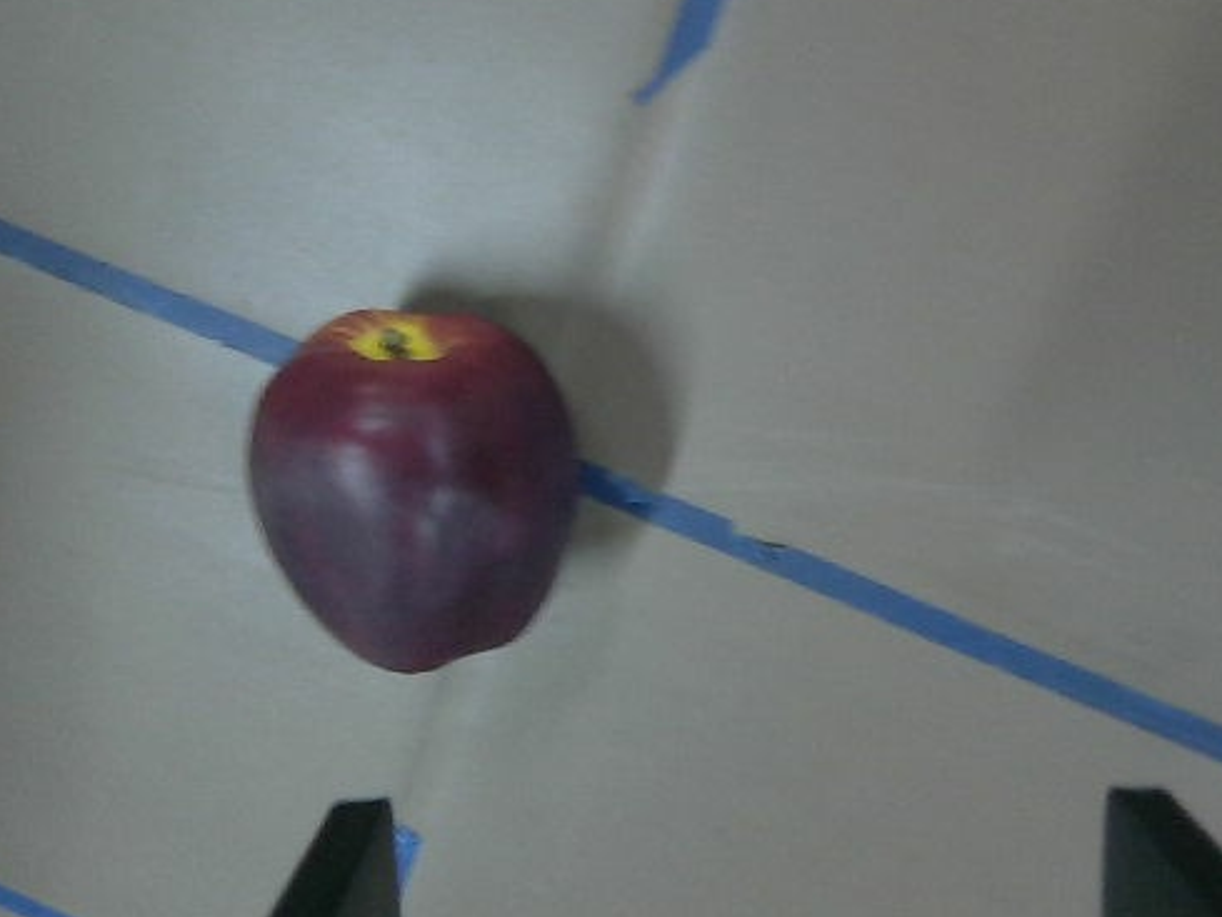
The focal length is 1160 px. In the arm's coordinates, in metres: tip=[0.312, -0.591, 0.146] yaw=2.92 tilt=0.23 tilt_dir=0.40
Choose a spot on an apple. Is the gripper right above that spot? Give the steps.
Apple: at (411, 453)
Spot straight below the gripper: (809, 485)
Offset right in the picture ≈ -0.084 m
Offset up in the picture ≈ 0.023 m
Picture right, in the arm's axes = (cos(yaw), sin(yaw)) = (cos(2.92), sin(2.92)) = (-0.976, 0.220)
Picture up, in the arm's axes = (-sin(yaw), cos(yaw)) = (-0.220, -0.976)
Move = offset right · picture right + offset up · picture up = -0.084 · (-0.976, 0.220) + 0.023 · (-0.220, -0.976) = (0.077, -0.041) m
New position = tip + move = (0.312, -0.591) + (0.077, -0.041) = (0.389, -0.632) m
Length of the move = √(0.077² + (-0.041)²) = 0.087 m
Lined up (within 0.02 m)? 0.087 ≥ 0.02, so no
